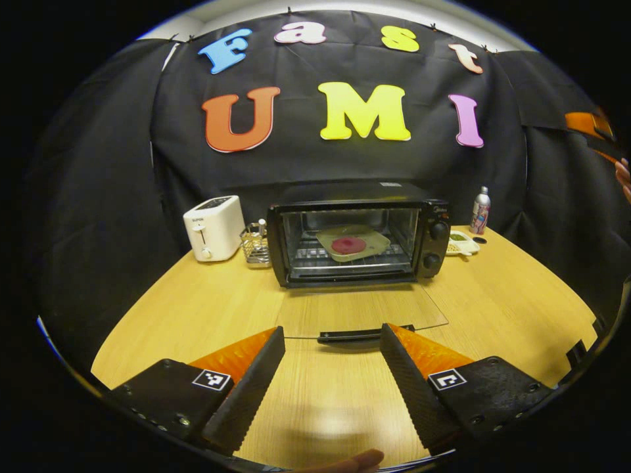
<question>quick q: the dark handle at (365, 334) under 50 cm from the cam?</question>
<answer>yes</answer>
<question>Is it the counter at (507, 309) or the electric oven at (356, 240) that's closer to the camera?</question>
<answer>the counter</answer>
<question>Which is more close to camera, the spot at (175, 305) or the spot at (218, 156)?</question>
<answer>the spot at (175, 305)</answer>
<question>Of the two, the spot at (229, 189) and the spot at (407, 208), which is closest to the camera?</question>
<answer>the spot at (407, 208)</answer>
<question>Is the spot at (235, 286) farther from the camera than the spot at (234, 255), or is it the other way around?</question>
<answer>the spot at (234, 255)</answer>
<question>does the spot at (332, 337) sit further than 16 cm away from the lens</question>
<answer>yes</answer>
